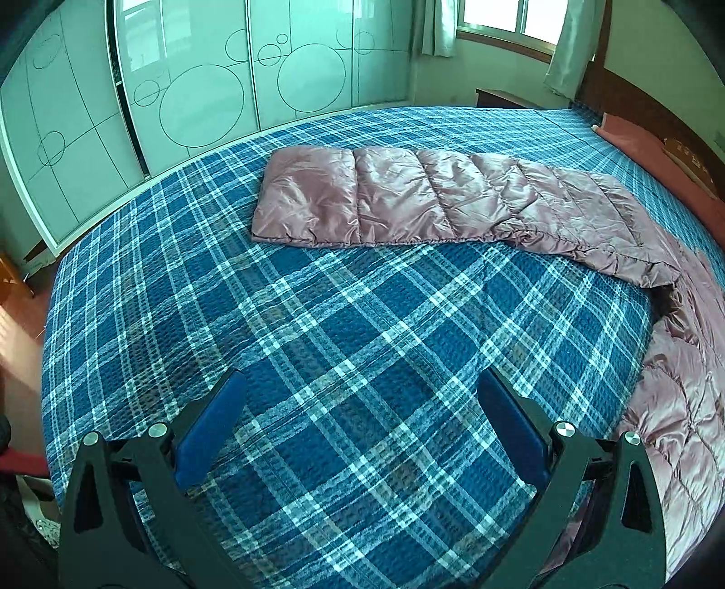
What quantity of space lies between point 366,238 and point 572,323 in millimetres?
204

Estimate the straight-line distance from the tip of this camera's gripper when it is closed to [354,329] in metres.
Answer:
0.065

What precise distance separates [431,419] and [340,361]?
69 mm

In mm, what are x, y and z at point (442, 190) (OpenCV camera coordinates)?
(82, -107, 264)

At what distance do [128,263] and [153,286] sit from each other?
70 mm

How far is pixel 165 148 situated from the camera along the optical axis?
119.9 cm

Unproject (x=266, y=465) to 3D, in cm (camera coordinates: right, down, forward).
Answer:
(-5.7, 10.1, 13.8)

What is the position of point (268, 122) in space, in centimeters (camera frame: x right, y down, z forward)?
(-62.7, -115.3, 153.4)

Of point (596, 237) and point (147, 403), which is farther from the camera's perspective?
point (596, 237)

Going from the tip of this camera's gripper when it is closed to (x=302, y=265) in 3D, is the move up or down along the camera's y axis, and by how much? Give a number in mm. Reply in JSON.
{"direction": "up", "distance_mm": 59}

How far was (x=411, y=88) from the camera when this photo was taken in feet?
6.317

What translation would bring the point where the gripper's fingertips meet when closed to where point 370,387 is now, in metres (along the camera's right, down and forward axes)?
(0.006, 0.023, 0.040)

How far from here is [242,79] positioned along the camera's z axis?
1200mm

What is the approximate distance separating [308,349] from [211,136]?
1803 mm

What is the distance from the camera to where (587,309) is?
8.21 inches

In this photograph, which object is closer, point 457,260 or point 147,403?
point 147,403

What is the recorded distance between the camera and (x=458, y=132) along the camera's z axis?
41.2 cm

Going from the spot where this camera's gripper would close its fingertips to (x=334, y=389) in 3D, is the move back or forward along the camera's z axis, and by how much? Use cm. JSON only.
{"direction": "forward", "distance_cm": 3.8}

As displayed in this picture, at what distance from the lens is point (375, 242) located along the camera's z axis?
0.235 m

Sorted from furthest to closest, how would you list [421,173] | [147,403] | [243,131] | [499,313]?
[243,131] → [421,173] → [499,313] → [147,403]

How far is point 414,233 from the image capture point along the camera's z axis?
23.4 centimetres

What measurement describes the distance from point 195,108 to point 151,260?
159.9 centimetres

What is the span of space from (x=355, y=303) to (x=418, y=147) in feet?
0.903

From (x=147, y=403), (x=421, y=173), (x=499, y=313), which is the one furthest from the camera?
(x=421, y=173)

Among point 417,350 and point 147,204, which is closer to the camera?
point 417,350

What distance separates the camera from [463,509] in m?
0.123

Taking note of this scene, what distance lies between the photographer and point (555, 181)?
0.310 m
